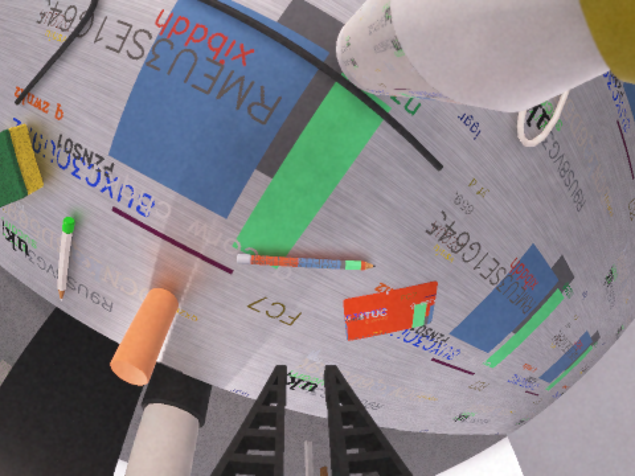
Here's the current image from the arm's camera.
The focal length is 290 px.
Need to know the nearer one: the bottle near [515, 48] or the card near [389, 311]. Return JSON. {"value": "bottle"}
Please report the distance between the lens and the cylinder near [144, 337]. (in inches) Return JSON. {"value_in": 6.7}
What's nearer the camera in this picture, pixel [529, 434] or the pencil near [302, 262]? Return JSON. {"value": "pencil near [302, 262]"}
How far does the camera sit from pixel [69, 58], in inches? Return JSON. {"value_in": 4.7}
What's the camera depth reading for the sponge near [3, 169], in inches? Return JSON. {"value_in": 4.7}
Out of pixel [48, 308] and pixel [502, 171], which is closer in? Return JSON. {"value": "pixel [502, 171]"}
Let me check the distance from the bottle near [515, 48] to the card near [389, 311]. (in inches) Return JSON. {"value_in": 9.2}
